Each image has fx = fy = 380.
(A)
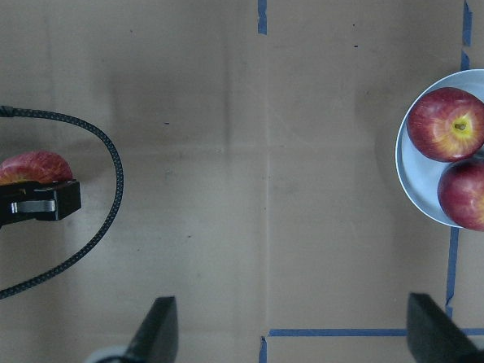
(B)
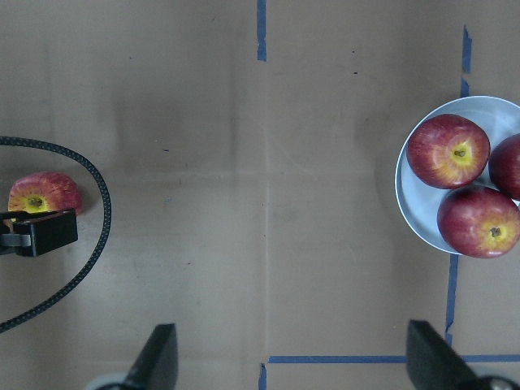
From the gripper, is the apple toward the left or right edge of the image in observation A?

right

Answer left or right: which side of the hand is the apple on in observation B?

right

